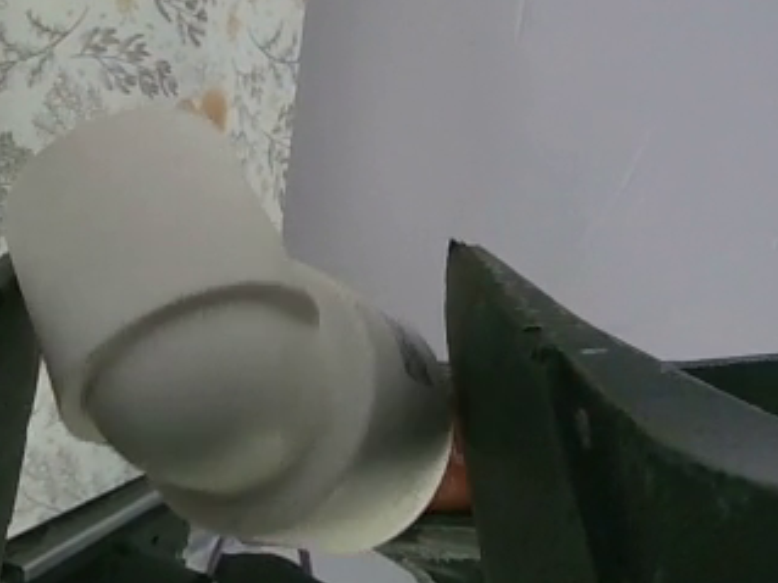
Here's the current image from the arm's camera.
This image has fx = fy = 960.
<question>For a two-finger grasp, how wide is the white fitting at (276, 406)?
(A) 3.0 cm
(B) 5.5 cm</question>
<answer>(A) 3.0 cm</answer>
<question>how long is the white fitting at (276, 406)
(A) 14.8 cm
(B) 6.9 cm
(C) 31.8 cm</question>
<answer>(B) 6.9 cm</answer>
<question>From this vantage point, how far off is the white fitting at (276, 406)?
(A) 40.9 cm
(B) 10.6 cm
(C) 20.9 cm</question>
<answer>(B) 10.6 cm</answer>
